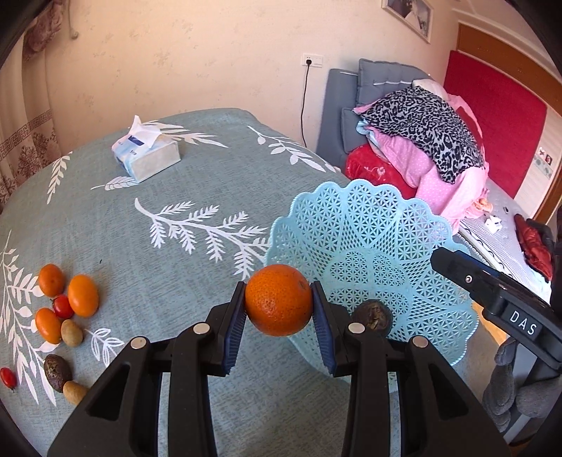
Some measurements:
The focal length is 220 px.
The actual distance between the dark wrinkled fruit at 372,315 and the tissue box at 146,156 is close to 35.9 centimetres.
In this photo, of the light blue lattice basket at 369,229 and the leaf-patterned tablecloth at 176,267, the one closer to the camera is the leaf-patterned tablecloth.
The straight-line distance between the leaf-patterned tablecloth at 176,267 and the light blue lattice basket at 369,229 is 22.0 centimetres.
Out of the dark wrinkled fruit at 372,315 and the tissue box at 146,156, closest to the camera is the dark wrinkled fruit.
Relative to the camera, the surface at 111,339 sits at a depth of 13.8 centimetres.
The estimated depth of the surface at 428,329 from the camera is 15.6 centimetres.
